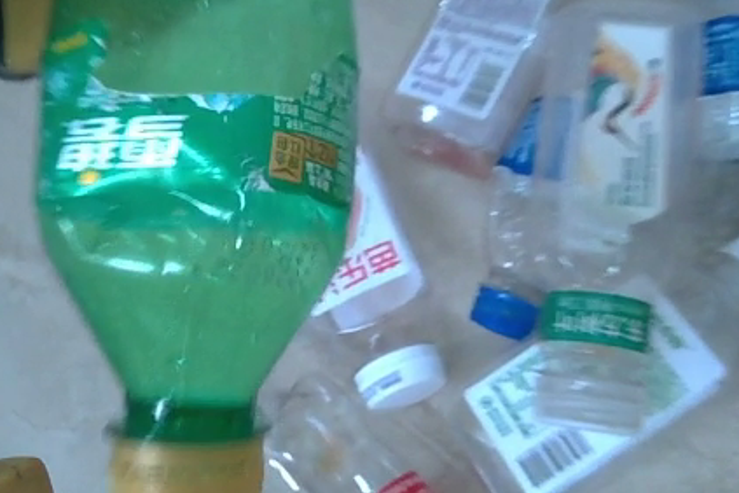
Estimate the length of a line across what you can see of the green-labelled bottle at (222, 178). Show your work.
Actual size ≈ 5.7 cm
Endpoints: (39, 170), (349, 185)
Size in pixels = √((349 − 39)² + (185 − 170)²) = 310 px
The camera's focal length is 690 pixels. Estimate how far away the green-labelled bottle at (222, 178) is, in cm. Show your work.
Depth = focal length × actual size / size in pixels = 690 × 5.7 / 310 = 12.7 cm
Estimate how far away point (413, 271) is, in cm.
32.1
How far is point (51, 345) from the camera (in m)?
0.404
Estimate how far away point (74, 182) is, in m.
0.121
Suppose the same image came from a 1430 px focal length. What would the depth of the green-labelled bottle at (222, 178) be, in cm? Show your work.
Depth = focal length × actual size / size in pixels = 1430 × 5.7 / 310 = 26.3 cm
